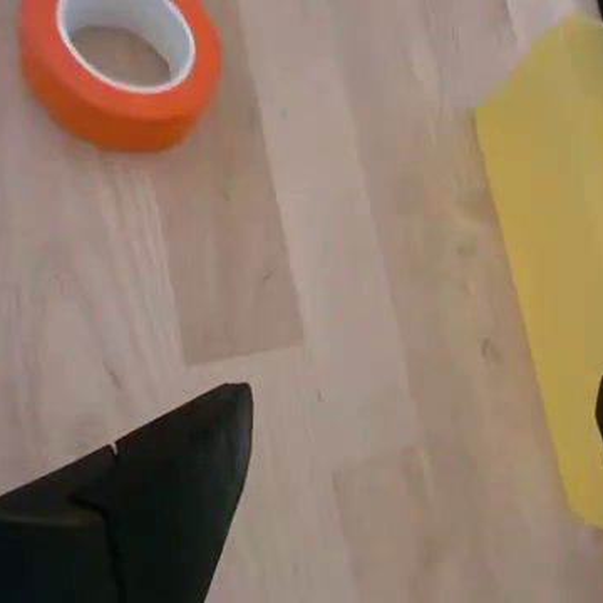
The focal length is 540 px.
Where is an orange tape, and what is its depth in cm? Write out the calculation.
Position in the image: (133, 118)
Opposite edges: (24, 75), (218, 75)
Span in the image = 218 - 24 = 194 px
Real span ≈ 6.1 cm
Distance from the camera = focal length · real span / span in the image = 540 · 6.1 / 194 = 17.0 cm
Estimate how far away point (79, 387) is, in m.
0.168
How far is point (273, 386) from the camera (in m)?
0.203
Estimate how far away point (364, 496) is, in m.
0.214
